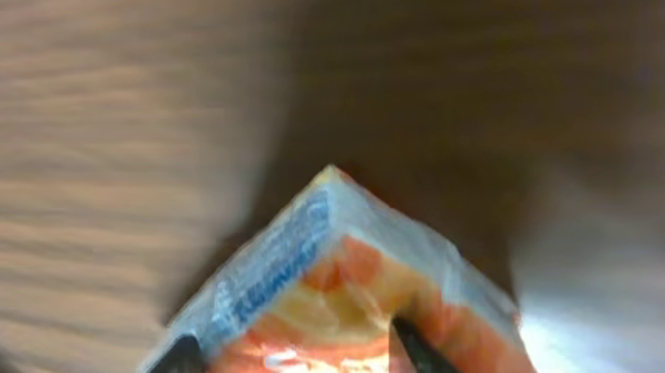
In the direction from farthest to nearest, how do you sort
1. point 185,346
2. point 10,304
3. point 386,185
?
point 10,304 > point 386,185 > point 185,346

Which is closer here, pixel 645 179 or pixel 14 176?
pixel 645 179

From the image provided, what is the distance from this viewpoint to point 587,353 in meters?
0.105

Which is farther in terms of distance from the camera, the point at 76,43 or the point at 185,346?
the point at 76,43

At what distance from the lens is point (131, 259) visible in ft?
0.402

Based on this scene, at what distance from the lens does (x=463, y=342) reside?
95mm

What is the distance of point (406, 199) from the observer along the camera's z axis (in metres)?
0.104

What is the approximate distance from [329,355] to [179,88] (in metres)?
0.064

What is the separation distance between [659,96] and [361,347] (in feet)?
0.223

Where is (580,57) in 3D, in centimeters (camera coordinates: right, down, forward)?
(4.3, -2.2, 9.0)

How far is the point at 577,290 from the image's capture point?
0.102m

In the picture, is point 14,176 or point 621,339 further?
point 14,176

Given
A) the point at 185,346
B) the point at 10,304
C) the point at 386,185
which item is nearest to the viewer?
the point at 185,346

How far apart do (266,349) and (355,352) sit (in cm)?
1.7

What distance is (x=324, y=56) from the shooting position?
0.325 ft

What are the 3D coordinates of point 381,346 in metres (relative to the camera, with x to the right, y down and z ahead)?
(0.009, 0.030, 0.096)

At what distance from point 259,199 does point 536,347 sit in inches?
2.58

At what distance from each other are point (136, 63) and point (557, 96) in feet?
0.280

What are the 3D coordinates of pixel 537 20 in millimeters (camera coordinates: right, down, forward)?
(35, -29, 90)

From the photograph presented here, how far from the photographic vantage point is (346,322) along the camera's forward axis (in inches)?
3.70

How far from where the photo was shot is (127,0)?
104mm

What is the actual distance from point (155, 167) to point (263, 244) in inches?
1.26

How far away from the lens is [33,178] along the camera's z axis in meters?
0.122
